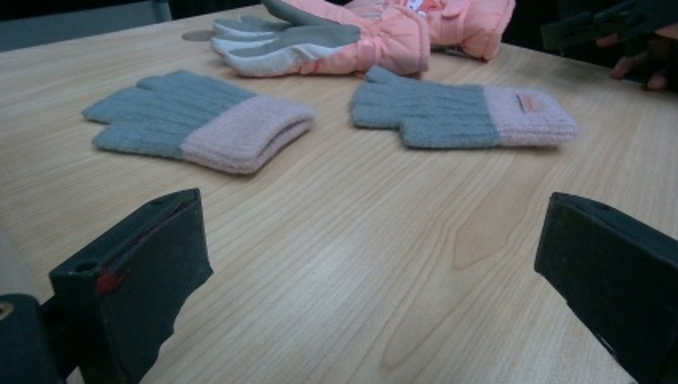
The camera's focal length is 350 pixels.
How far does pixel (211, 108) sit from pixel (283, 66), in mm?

93 mm

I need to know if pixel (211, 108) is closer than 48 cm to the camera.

yes

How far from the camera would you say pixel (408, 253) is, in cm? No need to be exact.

17 cm

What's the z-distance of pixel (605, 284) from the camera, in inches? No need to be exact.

3 in

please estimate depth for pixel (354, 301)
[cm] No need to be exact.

14 cm

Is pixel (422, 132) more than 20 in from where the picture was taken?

no

